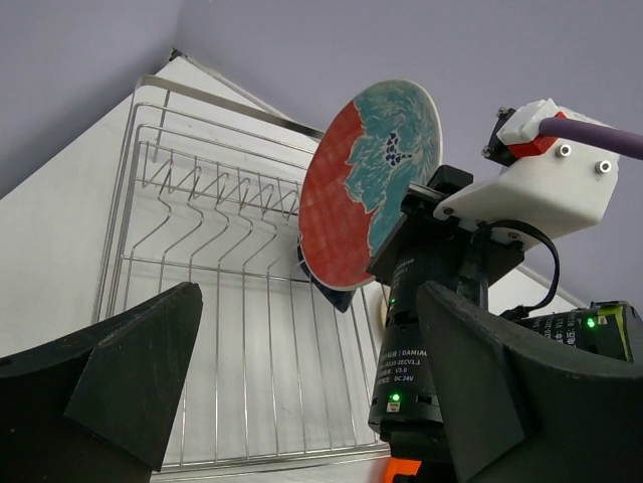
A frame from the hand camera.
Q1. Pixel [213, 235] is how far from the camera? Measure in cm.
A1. 48.5

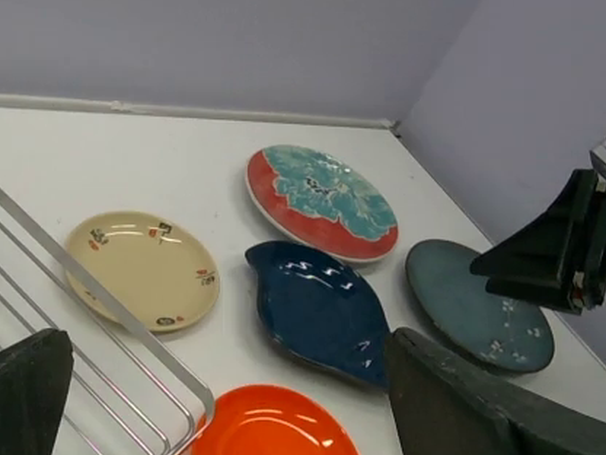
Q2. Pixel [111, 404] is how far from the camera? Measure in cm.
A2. 42.0

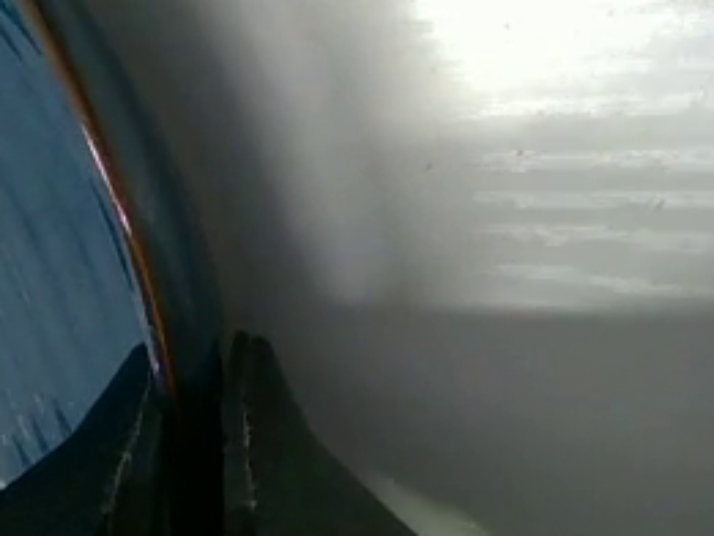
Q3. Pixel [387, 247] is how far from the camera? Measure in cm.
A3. 13.0

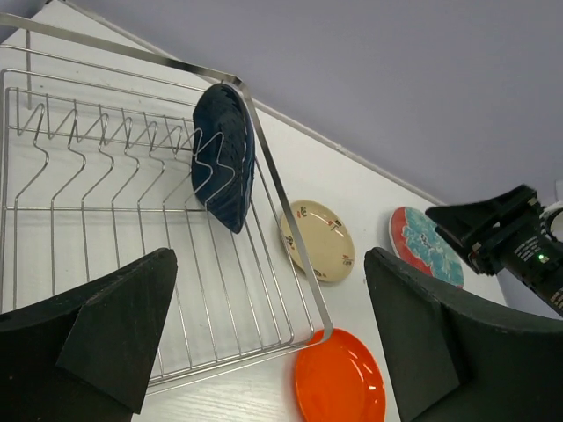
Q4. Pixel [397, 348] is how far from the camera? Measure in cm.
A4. 11.3

